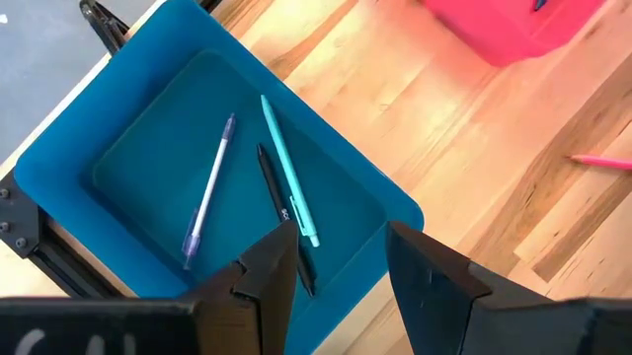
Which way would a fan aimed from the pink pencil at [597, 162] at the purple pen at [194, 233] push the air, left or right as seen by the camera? left
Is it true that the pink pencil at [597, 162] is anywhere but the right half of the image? no
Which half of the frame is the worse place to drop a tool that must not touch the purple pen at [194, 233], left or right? left
